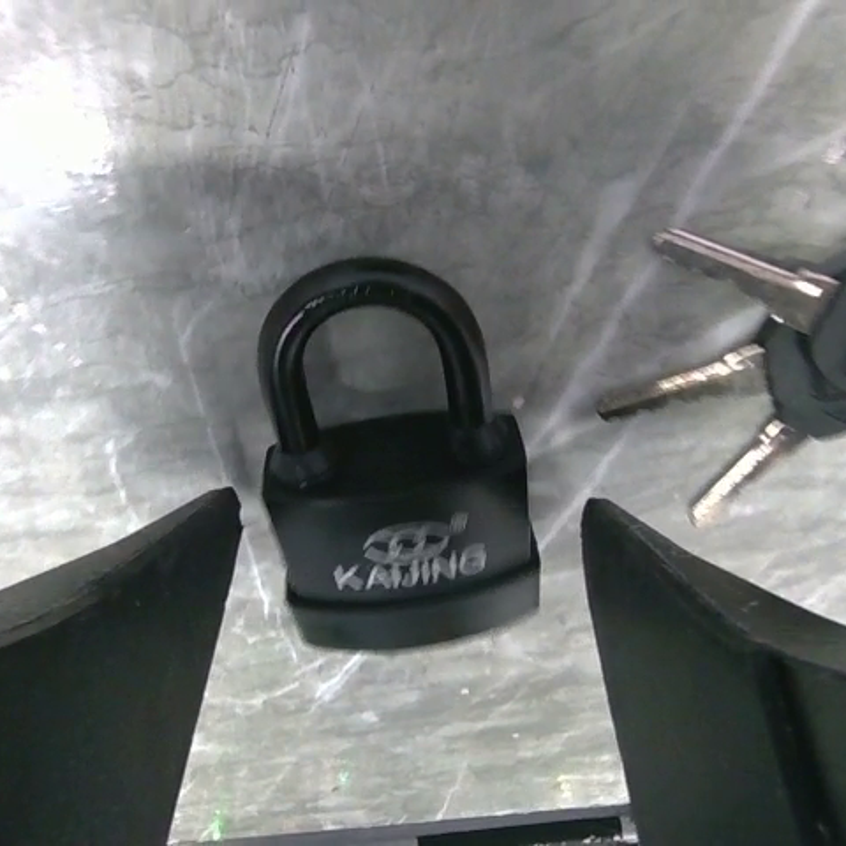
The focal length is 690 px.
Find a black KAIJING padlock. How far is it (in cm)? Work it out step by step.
Position in the image: (399, 515)
Edge pixels: (264, 469), (519, 434)
Apparent span = sqrt((519 - 264)**2 + (469 - 434)**2) = 257 px
Real span ~ 5.1 cm
Depth = focal length * real span / apparent span = 690 * 5.1 / 257 = 13.7 cm
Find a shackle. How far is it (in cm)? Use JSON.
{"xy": [353, 282], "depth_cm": 11.4}
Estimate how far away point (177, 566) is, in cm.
11.6
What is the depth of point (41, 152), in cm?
10.6
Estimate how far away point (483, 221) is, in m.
0.123
